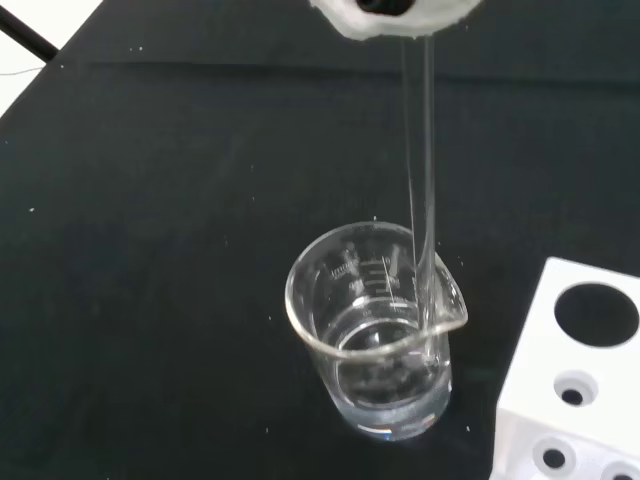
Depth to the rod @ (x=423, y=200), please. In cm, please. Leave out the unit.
39.9
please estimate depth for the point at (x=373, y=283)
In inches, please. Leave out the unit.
11.9
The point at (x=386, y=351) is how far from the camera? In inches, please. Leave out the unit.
9.2
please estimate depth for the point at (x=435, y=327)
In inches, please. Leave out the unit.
9.4
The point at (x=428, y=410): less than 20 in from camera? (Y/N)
Y.
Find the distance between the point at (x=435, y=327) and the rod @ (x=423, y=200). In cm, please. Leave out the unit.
17.4
